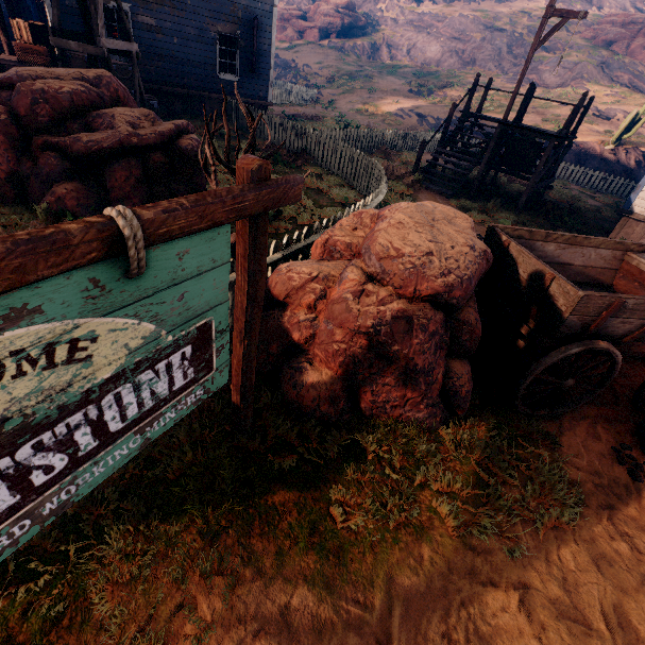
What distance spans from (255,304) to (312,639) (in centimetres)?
212

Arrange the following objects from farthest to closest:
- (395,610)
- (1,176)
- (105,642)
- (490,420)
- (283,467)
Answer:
(1,176), (490,420), (283,467), (395,610), (105,642)

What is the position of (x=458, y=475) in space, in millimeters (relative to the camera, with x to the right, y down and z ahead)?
(1242, 1394, 3081)

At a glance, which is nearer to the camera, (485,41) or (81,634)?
(81,634)

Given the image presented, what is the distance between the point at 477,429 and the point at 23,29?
19040 mm

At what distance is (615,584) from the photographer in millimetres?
2647

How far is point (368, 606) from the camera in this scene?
2280 mm

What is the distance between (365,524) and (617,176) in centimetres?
2381

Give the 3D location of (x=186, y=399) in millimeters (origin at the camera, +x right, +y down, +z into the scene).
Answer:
(-799, 450, 2017)

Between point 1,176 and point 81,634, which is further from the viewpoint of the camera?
point 1,176

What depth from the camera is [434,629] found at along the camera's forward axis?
2.23 m

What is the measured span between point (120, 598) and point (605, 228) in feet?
50.9

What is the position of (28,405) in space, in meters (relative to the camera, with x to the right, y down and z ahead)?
(-1.04, 0.29, 1.22)

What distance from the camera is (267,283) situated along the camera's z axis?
3808mm

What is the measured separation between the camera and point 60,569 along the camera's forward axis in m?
2.19

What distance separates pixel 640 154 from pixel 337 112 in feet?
68.5

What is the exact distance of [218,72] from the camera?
1458 centimetres

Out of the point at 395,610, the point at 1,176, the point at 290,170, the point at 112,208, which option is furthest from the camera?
the point at 290,170

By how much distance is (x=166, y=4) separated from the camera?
12683 mm

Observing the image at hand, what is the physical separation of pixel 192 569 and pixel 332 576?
950 mm

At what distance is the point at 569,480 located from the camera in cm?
337

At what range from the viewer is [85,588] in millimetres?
2135

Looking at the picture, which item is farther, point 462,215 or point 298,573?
point 462,215
